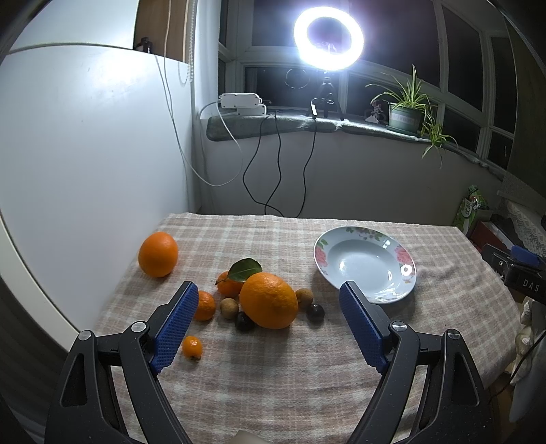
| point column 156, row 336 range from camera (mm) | 65 |
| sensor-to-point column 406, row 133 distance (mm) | 600 |
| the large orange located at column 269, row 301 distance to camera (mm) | 210 |
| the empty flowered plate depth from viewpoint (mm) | 331 |
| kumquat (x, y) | column 192, row 347 |
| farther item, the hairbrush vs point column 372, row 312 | No hairbrush visible |
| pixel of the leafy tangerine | column 230, row 282 |
